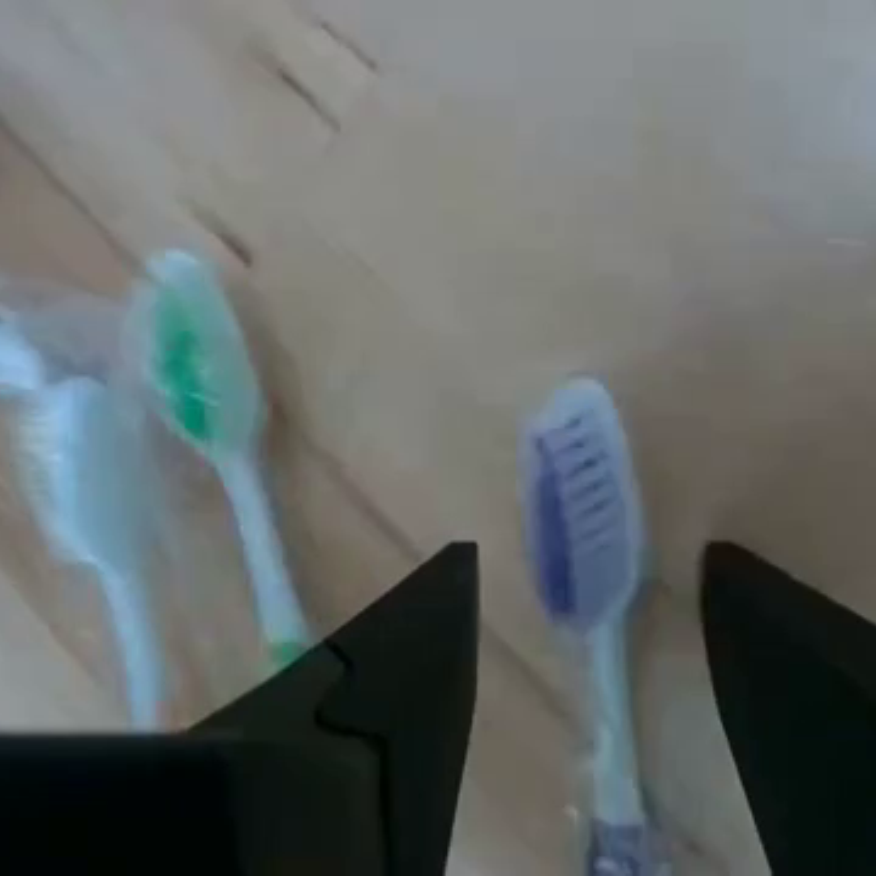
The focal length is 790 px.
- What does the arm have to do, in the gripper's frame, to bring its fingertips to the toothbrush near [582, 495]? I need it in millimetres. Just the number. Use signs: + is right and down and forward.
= (-2, -13, 0)
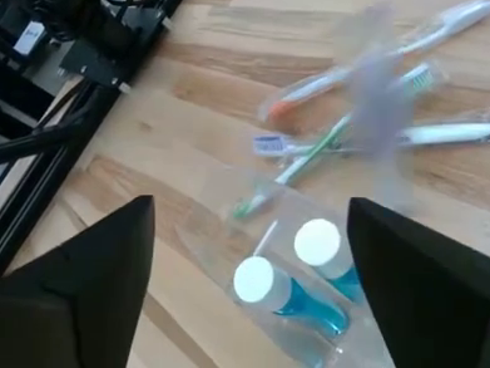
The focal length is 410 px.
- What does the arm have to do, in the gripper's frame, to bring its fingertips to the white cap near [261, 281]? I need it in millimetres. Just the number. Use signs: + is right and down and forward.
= (13, 75, 65)
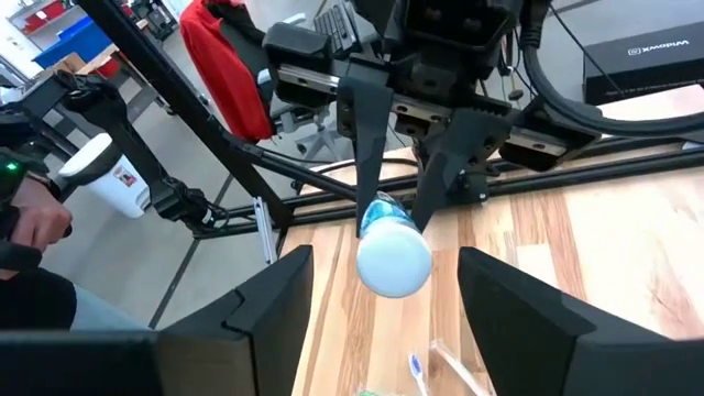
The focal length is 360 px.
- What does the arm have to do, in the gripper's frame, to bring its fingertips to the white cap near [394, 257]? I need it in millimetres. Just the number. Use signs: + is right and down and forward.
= (2, -4, -6)
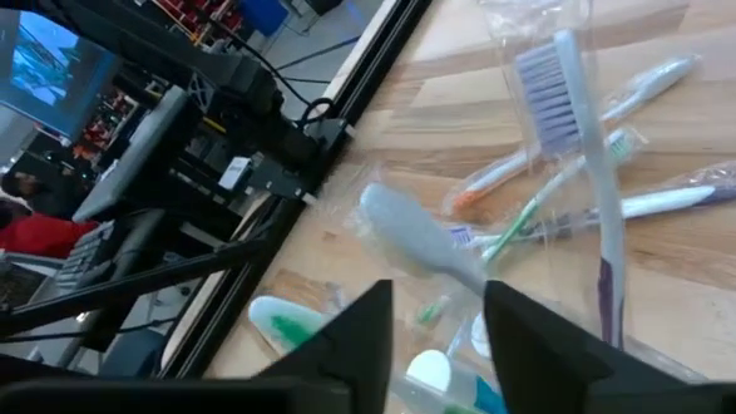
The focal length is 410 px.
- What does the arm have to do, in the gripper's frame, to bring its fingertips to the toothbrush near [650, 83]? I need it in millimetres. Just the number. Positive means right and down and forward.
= (153, -51, 188)
